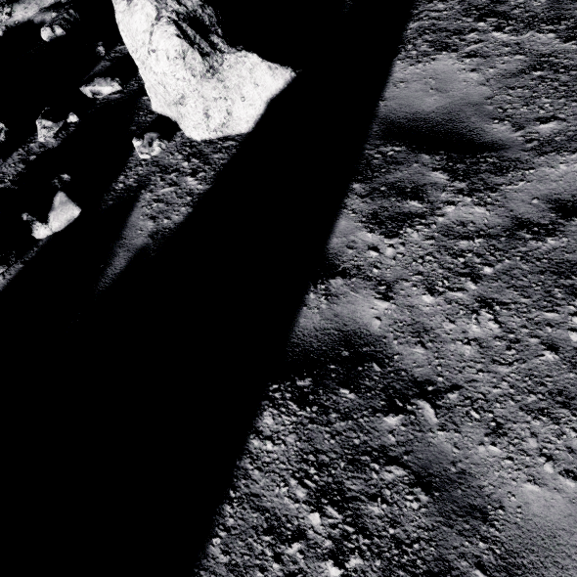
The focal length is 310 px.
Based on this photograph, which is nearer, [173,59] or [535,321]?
[535,321]

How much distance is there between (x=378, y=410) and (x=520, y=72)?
13.3 ft

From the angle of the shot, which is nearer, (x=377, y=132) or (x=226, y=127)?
(x=377, y=132)

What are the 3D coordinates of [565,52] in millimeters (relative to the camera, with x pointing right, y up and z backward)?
(3092, 2630, -3605)

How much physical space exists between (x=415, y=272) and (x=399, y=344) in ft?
2.29

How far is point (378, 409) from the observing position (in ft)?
7.90

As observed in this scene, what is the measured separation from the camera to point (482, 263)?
273 centimetres

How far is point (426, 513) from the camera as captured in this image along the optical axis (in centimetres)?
205

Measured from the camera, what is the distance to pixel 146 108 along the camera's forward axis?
491 cm

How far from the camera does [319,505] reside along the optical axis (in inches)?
86.0

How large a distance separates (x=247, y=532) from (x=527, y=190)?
3.71m

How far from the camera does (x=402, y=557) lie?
1979 millimetres

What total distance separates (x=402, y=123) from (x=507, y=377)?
2.95 metres

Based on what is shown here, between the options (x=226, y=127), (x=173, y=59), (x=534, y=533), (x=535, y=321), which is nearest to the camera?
(x=534, y=533)

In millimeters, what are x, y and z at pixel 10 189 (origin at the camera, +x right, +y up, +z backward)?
(-3755, 1332, -4221)

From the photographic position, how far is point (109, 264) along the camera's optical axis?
361cm

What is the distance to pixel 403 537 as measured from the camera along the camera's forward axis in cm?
202

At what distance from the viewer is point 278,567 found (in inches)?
81.6

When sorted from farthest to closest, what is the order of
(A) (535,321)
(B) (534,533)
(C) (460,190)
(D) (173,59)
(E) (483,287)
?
(D) (173,59) → (C) (460,190) → (E) (483,287) → (A) (535,321) → (B) (534,533)

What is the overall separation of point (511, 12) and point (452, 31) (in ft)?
2.36

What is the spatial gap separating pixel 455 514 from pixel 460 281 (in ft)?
5.70

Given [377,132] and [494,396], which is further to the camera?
[377,132]

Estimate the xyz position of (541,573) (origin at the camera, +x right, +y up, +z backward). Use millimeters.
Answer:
(1493, -1688, -1817)
